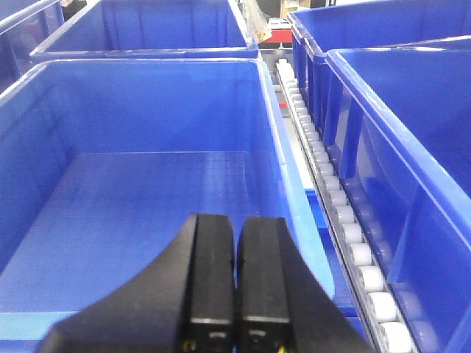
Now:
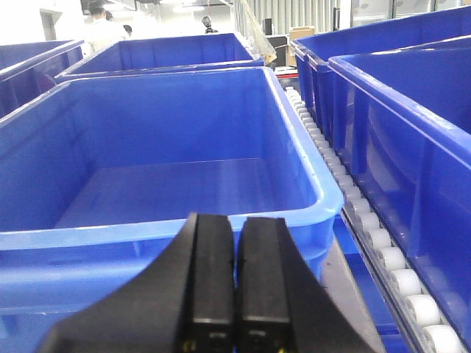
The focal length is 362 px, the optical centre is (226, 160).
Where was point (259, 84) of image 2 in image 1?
[251, 78]
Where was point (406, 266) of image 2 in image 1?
[384, 289]
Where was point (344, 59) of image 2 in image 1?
[342, 55]
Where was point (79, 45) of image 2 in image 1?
[57, 1]
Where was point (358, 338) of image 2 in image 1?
on the gripper
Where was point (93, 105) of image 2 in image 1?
[73, 89]
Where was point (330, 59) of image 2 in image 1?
[328, 53]
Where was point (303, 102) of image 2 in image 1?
[296, 80]
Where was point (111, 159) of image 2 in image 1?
[93, 145]
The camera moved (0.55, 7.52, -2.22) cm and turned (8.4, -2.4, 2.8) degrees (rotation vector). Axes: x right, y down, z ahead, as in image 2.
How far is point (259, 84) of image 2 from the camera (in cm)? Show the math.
Same point in image 1: (251, 78)
Lens distortion: small
With the camera's turn undone = (251, 78) rotated by (-8.4, 2.4, -2.8) degrees = (263, 131)
Shift in y = 131 - 84 = 47 px
Pixels from centre = 131 - 160 = -29 px
Depth = (focal length * move down - pixels from centre * move ahead) / shift = (362 * 7.52 - (-29) * (-2.22)) / 47 = (2722.24 - 64.38) / 47 = 2657.86 / 47 = 56.6 cm
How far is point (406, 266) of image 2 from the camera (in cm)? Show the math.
Same point in image 1: (384, 289)
Lens distortion: small
With the camera's turn undone = (384, 289) rotated by (-8.4, 2.4, -2.8) degrees = (422, 347)
Shift in y = 347 - 266 = 81 px
Pixels from centre = 347 - 160 = 187 px
Depth = (focal length * move down - pixels from centre * move ahead) / shift = (362 * 7.52 - 187 * (-2.22)) / 81 = (2722.24 - (-415.14)) / 81 = 3137.38 / 81 = 38.7 cm
